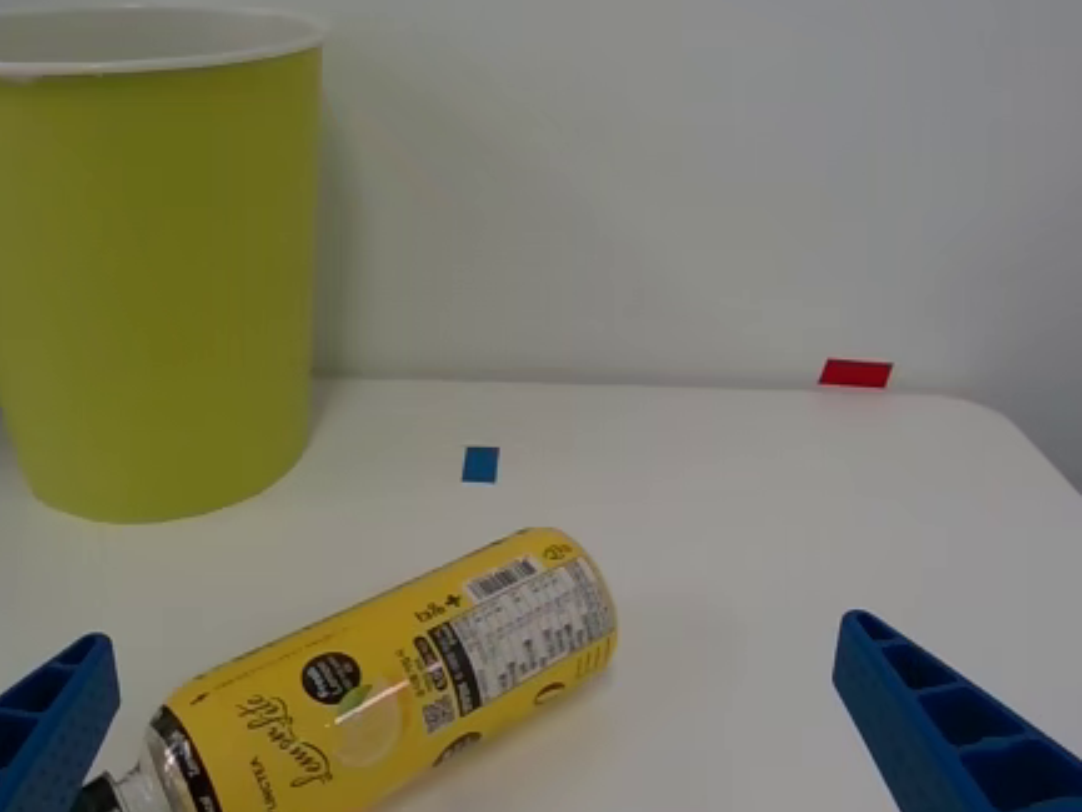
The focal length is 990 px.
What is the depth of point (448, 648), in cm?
33.8
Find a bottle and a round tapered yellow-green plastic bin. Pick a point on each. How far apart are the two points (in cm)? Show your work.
Bottle: pixel (268, 753), depth ≈ 30.0 cm
Round tapered yellow-green plastic bin: pixel (133, 248), depth ≈ 42.5 cm
Gap in the image plane ≈ 19.0 cm
Depth gap = 42.5 - 30.0 = 12.5 cm
Total distance = √(gap in the image plane² + depth gap²) = √(19.0² + 12.5²) = 22.7 cm
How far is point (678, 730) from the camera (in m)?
0.382
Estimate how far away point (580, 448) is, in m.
0.574
